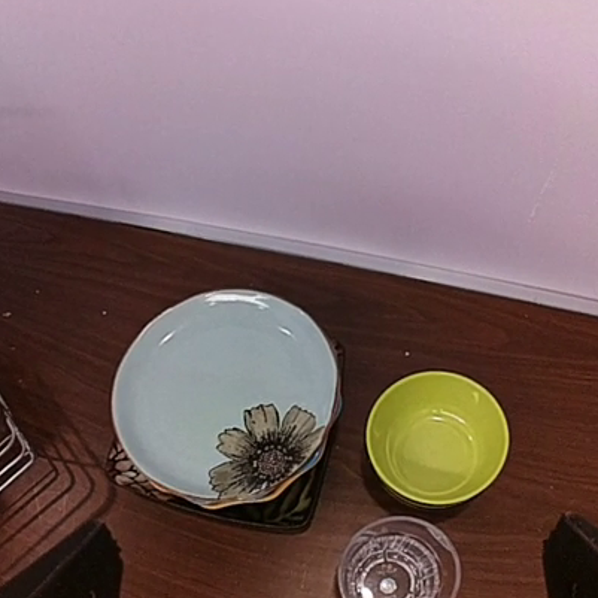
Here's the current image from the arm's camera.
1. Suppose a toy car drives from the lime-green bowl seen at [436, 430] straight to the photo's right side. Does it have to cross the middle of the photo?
no
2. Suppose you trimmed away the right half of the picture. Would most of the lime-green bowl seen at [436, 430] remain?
no
